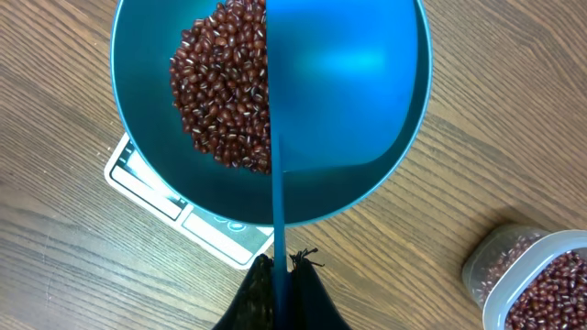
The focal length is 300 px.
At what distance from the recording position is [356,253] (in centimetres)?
28.6

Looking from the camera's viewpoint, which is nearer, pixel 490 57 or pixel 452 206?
pixel 490 57

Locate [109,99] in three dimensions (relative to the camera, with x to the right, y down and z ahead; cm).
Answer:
(-15.4, -5.5, 25.1)

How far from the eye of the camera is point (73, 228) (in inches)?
10.71

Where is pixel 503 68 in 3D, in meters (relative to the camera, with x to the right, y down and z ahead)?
(0.186, -0.083, 0.257)

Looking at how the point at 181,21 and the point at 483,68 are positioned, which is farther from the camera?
the point at 483,68

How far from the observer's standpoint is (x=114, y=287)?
28.5 centimetres

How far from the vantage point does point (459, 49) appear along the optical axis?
0.25 m

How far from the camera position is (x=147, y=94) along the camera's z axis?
0.578 feet

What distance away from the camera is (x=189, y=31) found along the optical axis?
193 millimetres

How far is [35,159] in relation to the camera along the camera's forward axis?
258 millimetres

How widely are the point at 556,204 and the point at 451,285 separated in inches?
4.94

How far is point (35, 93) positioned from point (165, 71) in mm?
145

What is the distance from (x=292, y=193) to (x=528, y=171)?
23.6 centimetres

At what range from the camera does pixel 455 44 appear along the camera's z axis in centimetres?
25.2

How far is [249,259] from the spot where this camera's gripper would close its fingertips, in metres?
0.18

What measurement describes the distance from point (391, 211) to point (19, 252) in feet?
1.14

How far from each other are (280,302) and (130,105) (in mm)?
143

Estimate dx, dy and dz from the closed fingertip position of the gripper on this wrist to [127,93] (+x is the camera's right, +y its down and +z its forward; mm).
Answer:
(-88, -73, 65)

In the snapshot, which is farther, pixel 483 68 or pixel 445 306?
pixel 445 306

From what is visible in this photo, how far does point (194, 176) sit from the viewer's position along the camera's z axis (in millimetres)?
187

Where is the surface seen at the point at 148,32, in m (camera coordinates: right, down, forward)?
(-0.082, -0.075, 0.169)

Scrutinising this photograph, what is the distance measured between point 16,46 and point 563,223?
51.3 centimetres

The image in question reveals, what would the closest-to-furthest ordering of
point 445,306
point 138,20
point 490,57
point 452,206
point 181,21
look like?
point 138,20 → point 181,21 → point 490,57 → point 452,206 → point 445,306

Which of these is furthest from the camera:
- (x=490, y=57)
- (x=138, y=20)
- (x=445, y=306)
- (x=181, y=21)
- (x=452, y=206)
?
(x=445, y=306)

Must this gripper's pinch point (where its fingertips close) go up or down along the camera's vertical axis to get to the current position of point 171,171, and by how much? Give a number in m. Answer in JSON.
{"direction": "up", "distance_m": 0.030}

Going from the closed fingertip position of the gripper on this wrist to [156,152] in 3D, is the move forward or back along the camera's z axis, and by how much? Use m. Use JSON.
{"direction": "forward", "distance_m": 0.076}
